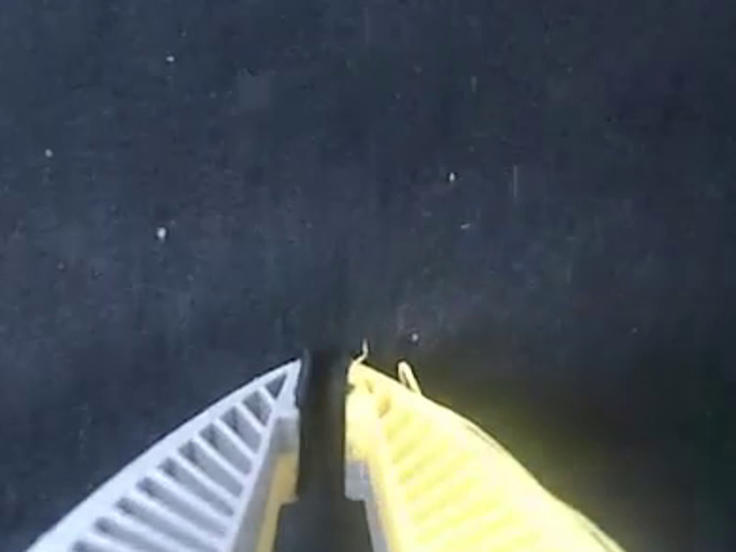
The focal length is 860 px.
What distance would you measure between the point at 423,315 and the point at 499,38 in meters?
0.05

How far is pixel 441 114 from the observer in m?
0.14

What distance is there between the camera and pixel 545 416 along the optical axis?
13.4 centimetres

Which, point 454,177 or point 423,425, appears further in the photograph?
point 454,177

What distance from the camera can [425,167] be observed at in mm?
136

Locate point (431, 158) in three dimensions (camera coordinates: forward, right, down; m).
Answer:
(0.136, 0.010, -0.019)

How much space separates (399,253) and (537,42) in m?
0.04

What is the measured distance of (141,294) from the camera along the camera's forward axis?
0.450ft

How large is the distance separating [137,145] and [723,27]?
9.5 centimetres

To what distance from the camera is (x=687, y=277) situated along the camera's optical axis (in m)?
0.13

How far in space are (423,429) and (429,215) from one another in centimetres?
4.0

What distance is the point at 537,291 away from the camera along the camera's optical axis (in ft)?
0.44

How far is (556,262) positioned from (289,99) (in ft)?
0.16

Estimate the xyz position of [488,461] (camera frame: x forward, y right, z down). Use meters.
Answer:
(0.099, 0.014, 0.021)

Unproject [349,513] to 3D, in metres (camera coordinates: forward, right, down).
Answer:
(0.134, -0.003, 0.036)

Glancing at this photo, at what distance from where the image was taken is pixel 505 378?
0.13 metres

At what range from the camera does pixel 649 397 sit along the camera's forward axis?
0.13 metres

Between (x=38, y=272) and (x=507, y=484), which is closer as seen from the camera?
(x=507, y=484)

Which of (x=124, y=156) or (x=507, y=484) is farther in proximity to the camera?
(x=124, y=156)

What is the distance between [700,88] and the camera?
135mm

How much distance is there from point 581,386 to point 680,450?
0.70 inches
